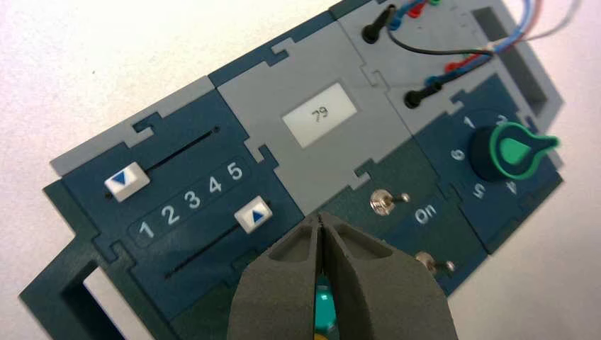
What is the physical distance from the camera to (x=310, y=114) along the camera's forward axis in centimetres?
20.6

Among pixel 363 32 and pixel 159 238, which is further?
pixel 363 32

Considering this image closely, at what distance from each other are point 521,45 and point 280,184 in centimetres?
24.0

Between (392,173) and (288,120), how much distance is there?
0.270 ft

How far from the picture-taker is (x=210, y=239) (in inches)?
7.16

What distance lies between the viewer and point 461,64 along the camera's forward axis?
0.233 m

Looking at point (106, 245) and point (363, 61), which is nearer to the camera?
point (106, 245)

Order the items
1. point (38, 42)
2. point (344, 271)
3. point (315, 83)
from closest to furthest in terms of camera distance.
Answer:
point (344, 271)
point (315, 83)
point (38, 42)

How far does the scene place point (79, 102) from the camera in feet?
0.824

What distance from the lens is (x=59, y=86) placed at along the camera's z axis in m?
0.249

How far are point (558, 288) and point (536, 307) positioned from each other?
0.129 feet

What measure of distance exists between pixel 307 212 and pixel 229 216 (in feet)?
0.160

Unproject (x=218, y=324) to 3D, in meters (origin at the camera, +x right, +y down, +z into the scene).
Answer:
(-0.047, 0.089, 0.179)

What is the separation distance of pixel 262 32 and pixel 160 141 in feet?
0.563

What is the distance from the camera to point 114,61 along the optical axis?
26.1cm

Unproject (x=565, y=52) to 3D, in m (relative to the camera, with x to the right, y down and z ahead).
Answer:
(0.340, -0.154, 0.389)

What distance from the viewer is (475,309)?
12.25 inches

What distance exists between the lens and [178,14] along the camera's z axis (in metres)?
0.276

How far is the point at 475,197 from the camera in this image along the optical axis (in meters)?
0.232

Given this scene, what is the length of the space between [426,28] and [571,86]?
289mm

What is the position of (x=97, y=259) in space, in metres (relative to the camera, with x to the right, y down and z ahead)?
(-0.111, 0.048, 0.166)

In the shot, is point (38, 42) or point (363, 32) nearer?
point (363, 32)

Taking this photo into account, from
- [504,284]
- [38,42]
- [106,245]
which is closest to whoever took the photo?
[106,245]
